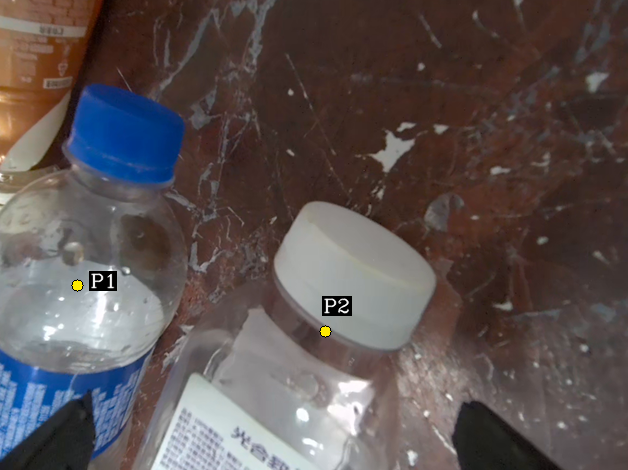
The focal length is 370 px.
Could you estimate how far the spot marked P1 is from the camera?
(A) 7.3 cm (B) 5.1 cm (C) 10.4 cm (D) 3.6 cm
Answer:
C
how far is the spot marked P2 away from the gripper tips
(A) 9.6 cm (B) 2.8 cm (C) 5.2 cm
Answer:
B
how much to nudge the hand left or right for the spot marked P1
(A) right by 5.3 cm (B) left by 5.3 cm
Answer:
B
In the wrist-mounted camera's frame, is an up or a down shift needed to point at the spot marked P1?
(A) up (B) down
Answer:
A
